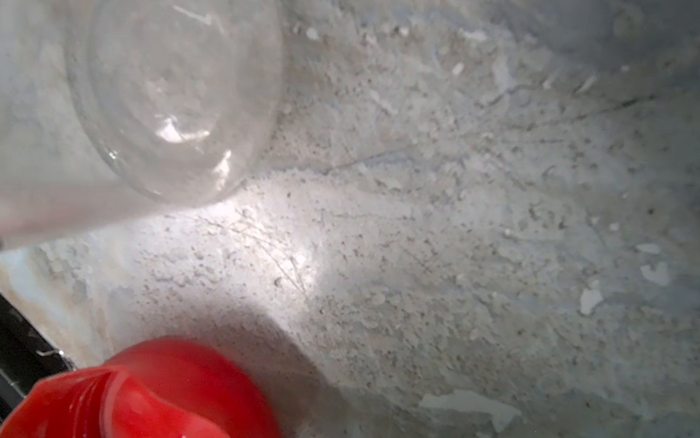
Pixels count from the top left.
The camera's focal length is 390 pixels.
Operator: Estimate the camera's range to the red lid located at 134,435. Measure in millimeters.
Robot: Approximately 104 mm.
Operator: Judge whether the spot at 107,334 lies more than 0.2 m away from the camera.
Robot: No.
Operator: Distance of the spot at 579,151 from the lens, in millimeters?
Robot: Approximately 91 mm.
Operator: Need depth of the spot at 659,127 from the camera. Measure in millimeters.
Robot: Approximately 88 mm.
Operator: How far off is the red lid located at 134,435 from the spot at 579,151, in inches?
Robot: Approximately 5.2 in.
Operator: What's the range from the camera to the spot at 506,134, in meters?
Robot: Approximately 0.092 m.
